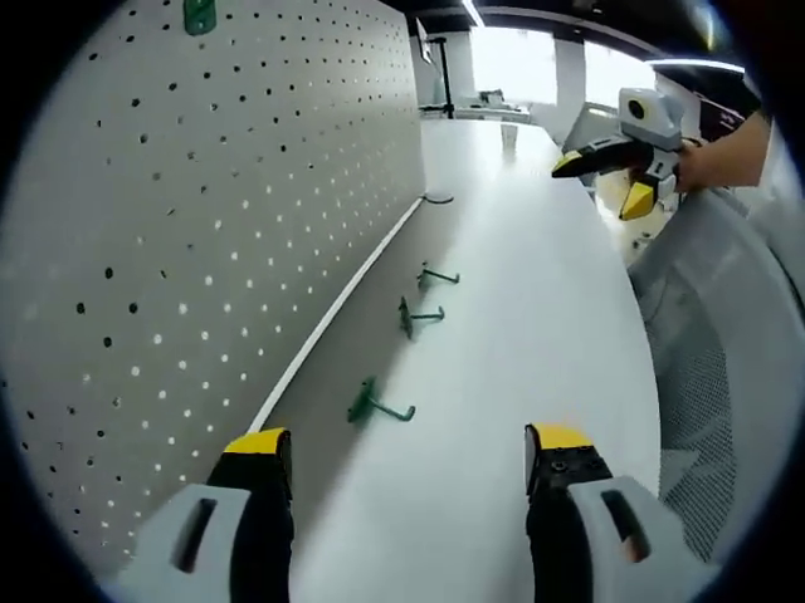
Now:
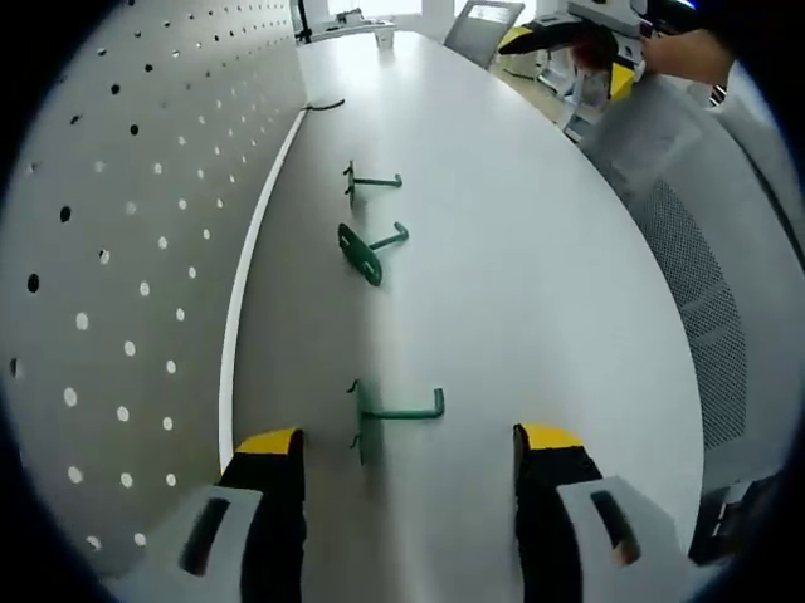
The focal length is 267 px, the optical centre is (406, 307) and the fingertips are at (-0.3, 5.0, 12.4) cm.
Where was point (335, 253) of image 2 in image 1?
[395, 313]
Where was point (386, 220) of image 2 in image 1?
[435, 303]
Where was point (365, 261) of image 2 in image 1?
[407, 323]
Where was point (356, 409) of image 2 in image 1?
[364, 395]
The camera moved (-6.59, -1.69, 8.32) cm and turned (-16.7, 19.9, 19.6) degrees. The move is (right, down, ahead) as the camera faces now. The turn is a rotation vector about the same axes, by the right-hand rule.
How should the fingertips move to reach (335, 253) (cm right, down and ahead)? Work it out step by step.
Match in image 1: (395, 313)
Lens distortion: too large to triangulate
Estimated depth ≈ 16.6 cm
Right of the camera ≈ -4.6 cm
Down from the camera ≈ -3.5 cm
From the fingertips = (right, down, depth) − fingertips = (-4.6, -3.5, 16.6) − (-0.3, 5.0, 12.4) = (-4.3, -8.5, 4.2) cm
Would the fingertips close on that exact spot? no
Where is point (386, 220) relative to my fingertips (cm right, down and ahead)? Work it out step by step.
Match in image 1: (435, 303)
Lens distortion: small
With the camera's turn undone = (435, 303) rotated by (16.7, -19.9, -19.6) degrees = (324, 228)
Parallax in x = 324 − 386 = -62 px
Pixels from centre = 324 − 406 = -82 px
Depth = (focal length × move right − pixels from centre × move ahead) / parallax = (267 × (-6.59) − (-82) × 8.32) / (-62) = (-1759.53 − (-682.24)) / (-62) = -1077.29 / (-62) = 17.4 cm
Right of the camera ≈ -1.3 cm
Down from the camera ≈ -5.9 cm
From the fingertips = (right, down, depth) − fingertips = (-1.3, -5.9, 17.4) − (-0.3, 5.0, 12.4) = (-1.0, -10.9, 5.0) cm
Would the fingertips close on that exact spot? no
